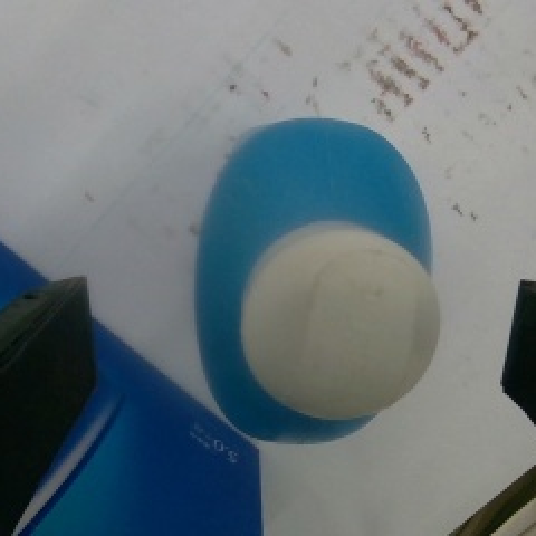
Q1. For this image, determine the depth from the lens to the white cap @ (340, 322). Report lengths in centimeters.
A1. about 7 cm

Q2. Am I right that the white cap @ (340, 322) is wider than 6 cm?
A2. no

